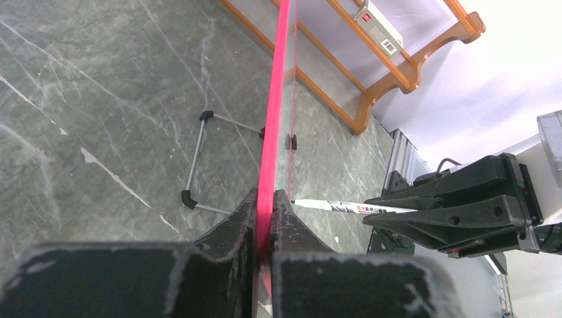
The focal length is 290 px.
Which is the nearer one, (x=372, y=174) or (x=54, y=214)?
(x=54, y=214)

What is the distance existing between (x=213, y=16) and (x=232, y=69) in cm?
12.2

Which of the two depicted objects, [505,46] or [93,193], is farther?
[505,46]

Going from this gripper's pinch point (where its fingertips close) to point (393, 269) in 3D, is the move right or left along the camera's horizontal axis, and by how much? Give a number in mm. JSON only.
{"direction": "right", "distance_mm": 19}

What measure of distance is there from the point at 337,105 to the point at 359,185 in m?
0.190

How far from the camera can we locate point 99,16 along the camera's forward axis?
1.283ft

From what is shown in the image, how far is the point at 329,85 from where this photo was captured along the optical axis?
698 millimetres

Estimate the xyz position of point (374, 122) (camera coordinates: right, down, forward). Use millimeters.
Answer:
(254, -103, 772)

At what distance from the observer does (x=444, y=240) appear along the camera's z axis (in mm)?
266

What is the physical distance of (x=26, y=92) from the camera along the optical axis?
0.301 meters

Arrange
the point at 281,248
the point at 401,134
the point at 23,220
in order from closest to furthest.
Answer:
1. the point at 281,248
2. the point at 23,220
3. the point at 401,134

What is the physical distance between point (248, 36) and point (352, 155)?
336 mm

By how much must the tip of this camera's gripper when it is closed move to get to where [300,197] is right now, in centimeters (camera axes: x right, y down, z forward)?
(4.1, 4.5, 33.8)

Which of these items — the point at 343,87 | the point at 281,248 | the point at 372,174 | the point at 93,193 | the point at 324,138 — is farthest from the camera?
the point at 343,87

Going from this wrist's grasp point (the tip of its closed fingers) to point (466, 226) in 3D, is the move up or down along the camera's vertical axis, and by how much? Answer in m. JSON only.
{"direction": "down", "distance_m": 0.036}

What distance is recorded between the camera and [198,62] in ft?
1.536

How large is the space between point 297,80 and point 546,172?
487 mm

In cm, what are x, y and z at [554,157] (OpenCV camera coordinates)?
(17.3, -0.2, 17.8)

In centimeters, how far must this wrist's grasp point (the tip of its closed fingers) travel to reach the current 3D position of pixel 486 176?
19.1

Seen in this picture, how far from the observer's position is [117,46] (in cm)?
38.9

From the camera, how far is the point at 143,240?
31.6 cm

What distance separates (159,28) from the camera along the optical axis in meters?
0.447

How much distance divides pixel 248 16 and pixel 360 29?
23.8 centimetres

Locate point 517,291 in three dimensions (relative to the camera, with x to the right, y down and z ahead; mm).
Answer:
(731, 404, 872)

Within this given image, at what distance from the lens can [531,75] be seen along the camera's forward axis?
0.637 meters

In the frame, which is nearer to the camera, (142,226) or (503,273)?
(142,226)

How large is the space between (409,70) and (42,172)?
2.216ft
